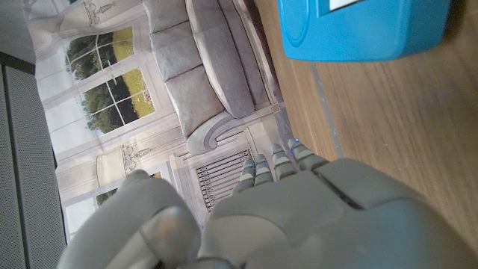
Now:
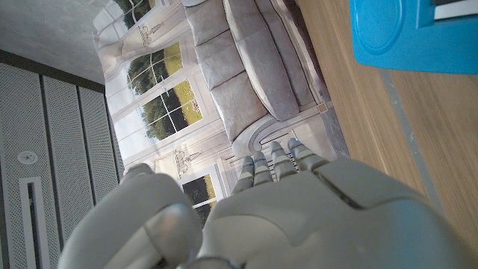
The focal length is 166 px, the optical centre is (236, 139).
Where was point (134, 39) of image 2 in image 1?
[78, 16]
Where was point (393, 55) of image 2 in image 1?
[307, 47]
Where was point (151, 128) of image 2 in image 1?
[94, 119]
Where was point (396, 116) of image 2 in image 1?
[324, 113]
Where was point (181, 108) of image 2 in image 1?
[130, 99]
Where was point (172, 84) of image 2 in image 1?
[120, 71]
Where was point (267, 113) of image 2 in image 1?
[224, 110]
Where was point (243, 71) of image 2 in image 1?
[201, 65]
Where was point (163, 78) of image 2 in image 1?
[110, 63]
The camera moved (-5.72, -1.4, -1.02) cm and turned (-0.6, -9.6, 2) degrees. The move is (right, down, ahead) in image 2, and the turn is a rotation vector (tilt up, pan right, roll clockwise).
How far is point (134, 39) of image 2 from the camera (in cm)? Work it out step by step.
Match in image 1: (78, 16)
Lens distortion: small, but non-square pixels can throw off triangulation
Depth by eye ≈ 75.2 cm
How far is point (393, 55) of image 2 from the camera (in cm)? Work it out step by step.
Match in image 1: (307, 47)
Lens distortion: small, but non-square pixels can throw off triangulation
Depth by eye ≈ 15.8 cm
